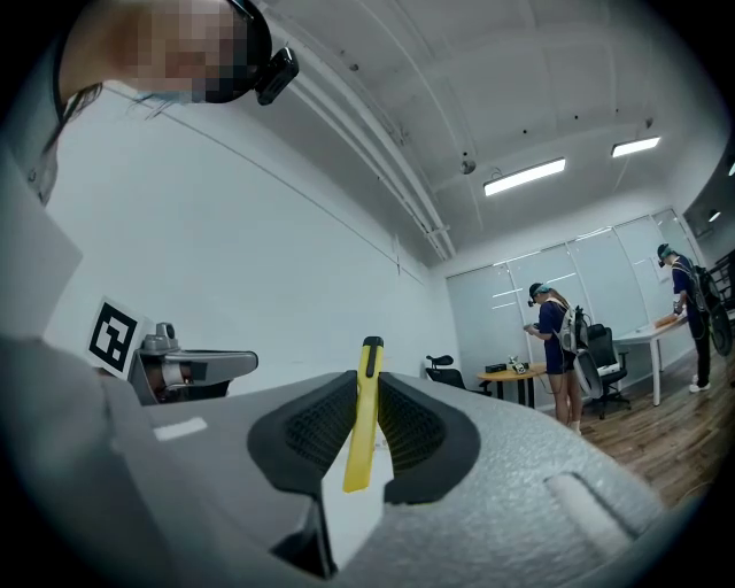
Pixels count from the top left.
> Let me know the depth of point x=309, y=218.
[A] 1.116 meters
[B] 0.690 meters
A
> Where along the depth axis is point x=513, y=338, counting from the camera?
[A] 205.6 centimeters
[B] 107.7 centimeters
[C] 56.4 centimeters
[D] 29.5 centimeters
A
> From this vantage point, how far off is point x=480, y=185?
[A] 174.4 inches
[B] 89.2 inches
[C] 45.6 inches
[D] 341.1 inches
B
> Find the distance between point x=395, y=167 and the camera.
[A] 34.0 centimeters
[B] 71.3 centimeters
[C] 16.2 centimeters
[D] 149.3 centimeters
D
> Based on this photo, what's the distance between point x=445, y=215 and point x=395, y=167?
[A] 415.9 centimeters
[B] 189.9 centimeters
B
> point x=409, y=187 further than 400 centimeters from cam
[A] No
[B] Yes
A
